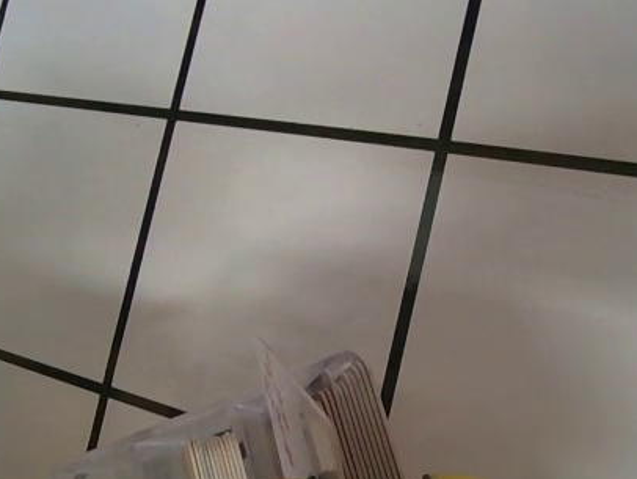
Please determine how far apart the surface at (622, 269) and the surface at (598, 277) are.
6 mm

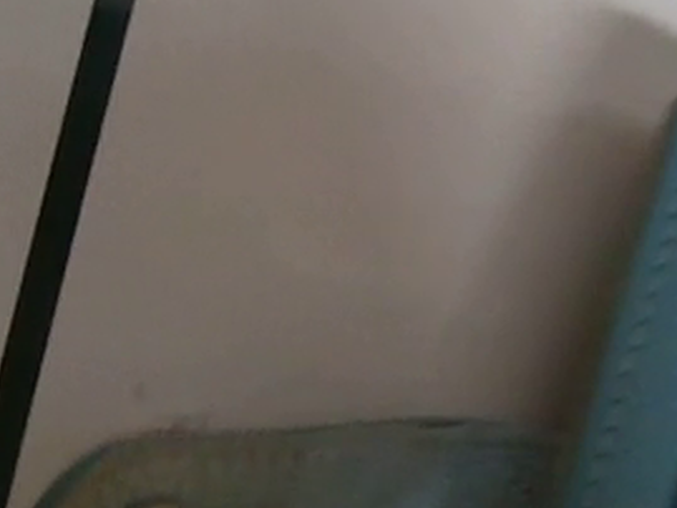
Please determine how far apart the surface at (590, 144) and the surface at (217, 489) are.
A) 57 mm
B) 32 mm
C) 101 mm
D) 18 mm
A

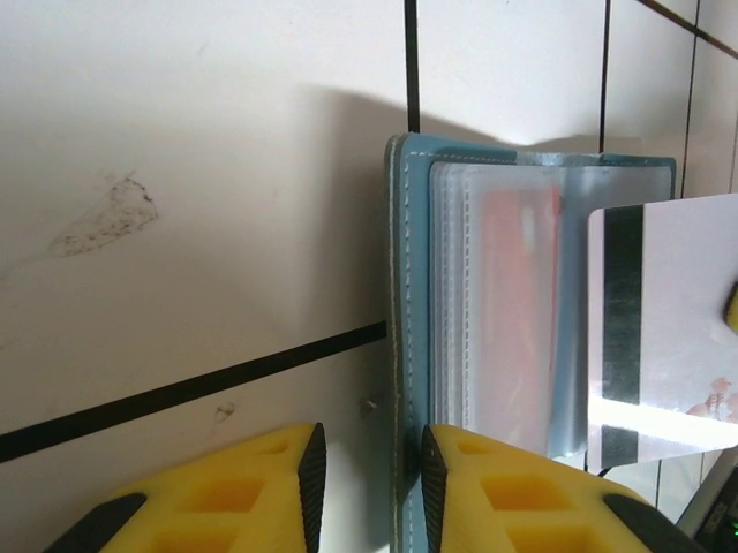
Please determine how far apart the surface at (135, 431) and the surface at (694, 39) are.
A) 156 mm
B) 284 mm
B

